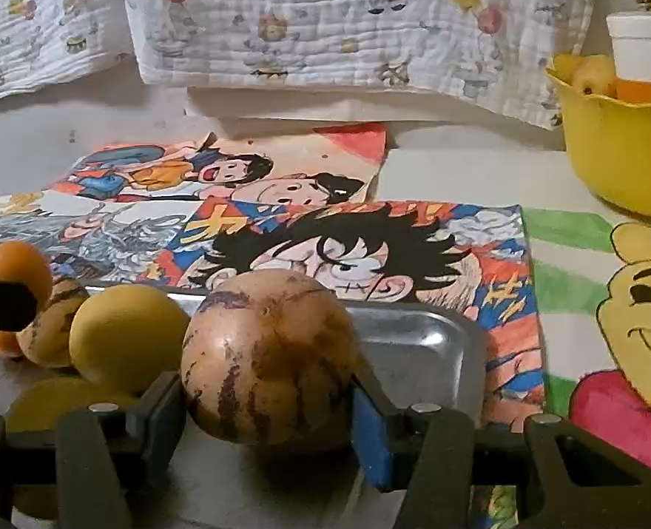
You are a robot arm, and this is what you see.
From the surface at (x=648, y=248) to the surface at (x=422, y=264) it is 167 millimeters.
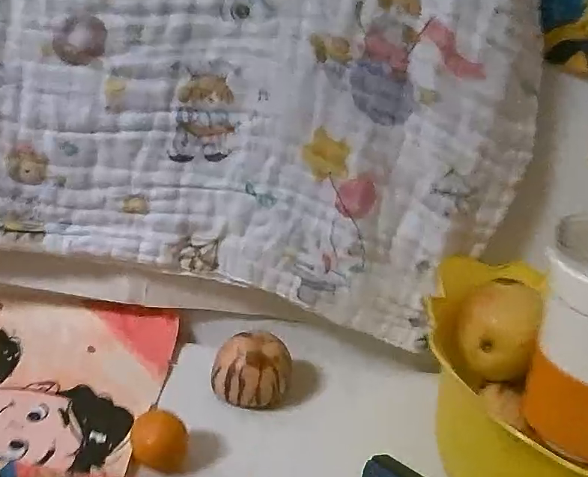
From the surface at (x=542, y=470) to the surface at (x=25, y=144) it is 346 millimeters.
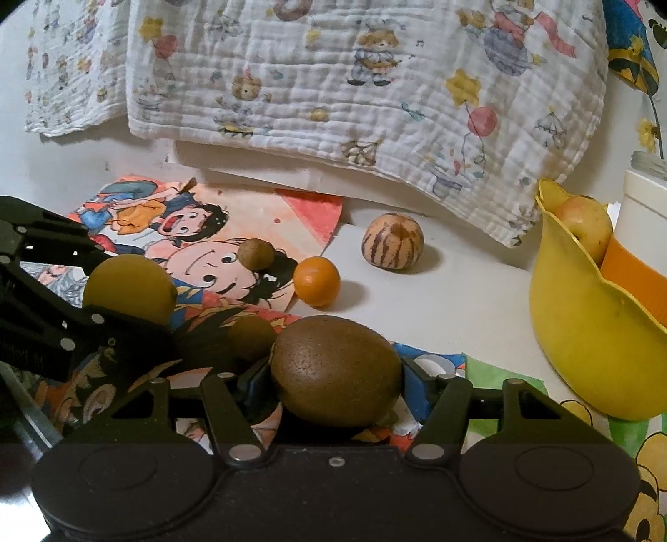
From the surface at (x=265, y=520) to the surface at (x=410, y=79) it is 269 millimeters.
